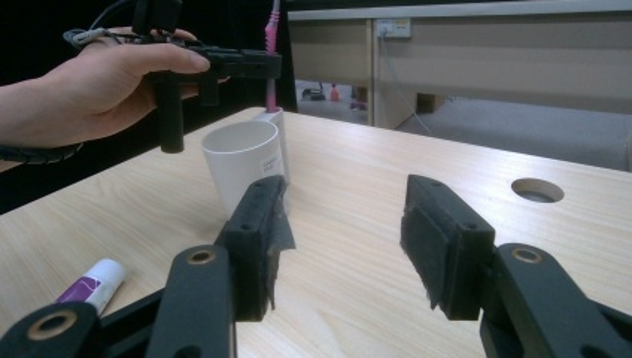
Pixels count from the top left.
Q1. To widen the gap between the white cup near (246,167) and the white cap near (106,272) by nudging only the white cap near (106,272), which side of the white cap near (106,272) do you touch, right or left, in the camera's view?
A1. right

Q2. Starting at the white cap near (106,272) and applying the offset to the white cup near (246,167) twice, on which side of the white cup near (246,167) do you land, right or left?
A2. right

